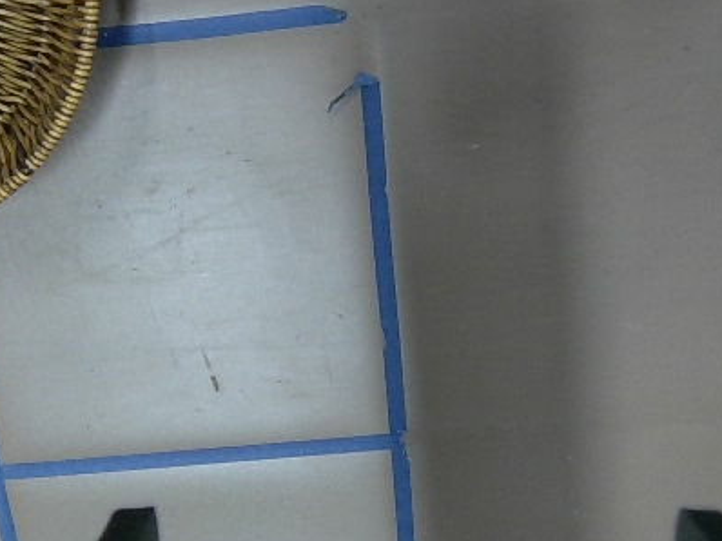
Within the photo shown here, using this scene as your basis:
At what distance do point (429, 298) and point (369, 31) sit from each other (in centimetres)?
14.6

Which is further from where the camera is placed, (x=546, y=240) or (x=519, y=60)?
(x=546, y=240)

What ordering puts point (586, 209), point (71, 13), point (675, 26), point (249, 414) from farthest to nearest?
point (249, 414) > point (586, 209) > point (675, 26) > point (71, 13)

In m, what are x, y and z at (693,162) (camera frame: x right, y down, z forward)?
(0.174, -0.057, 0.446)

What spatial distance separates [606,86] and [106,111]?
258 millimetres

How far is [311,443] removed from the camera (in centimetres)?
49.5

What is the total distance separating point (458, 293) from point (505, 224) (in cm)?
4.6

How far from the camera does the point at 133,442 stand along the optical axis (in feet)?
1.619

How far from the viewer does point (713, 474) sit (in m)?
0.502

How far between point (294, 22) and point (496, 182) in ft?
0.436

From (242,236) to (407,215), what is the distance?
0.294 feet

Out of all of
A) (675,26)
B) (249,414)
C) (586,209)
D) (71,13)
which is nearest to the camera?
(71,13)

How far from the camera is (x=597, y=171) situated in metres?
0.448

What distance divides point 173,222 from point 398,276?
125 mm

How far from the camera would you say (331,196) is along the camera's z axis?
1.479 ft

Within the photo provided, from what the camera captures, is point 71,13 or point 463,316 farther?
point 463,316

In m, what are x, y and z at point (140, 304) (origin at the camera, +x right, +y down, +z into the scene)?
(-0.122, 0.019, 0.468)

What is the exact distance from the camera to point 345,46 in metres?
0.428

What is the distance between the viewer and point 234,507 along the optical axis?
50.6 cm

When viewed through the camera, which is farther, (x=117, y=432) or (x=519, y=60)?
(x=117, y=432)

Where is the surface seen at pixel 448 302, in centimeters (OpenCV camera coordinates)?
(4.8, 1.7, 46.9)

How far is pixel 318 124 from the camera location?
439 millimetres

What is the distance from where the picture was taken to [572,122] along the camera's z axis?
440 mm
